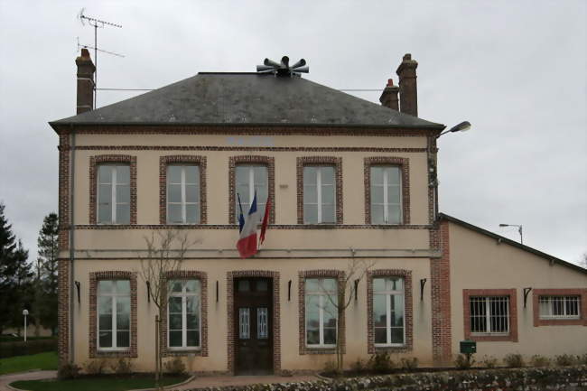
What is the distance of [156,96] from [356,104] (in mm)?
5904

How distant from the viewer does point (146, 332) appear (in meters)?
19.9

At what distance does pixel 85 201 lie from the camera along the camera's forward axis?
2025 centimetres

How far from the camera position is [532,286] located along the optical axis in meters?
20.9

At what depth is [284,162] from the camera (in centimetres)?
2075

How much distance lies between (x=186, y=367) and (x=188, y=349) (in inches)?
18.1

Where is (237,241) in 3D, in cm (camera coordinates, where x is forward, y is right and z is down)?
(2038, -156, 127)

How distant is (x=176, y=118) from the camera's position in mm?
20656

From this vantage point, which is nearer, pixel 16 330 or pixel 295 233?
pixel 295 233

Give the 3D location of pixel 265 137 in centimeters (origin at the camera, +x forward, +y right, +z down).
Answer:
(2077, -77, -162)

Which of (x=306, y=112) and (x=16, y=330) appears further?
(x=16, y=330)

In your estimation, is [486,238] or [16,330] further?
[16,330]

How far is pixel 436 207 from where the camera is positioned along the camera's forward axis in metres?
21.1

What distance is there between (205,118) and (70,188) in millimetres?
4151

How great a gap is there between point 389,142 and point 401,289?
4182mm

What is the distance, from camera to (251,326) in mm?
20578

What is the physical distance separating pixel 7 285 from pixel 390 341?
35850mm

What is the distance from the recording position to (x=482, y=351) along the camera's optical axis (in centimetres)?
2052

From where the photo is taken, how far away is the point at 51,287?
62.0m

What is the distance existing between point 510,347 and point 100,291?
11422 millimetres

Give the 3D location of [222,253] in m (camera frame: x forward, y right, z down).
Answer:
(20.23, -1.94, 1.58)
